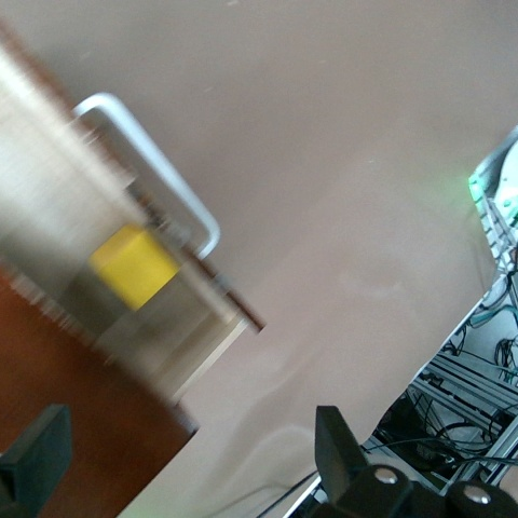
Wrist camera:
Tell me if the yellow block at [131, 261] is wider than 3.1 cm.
Yes.

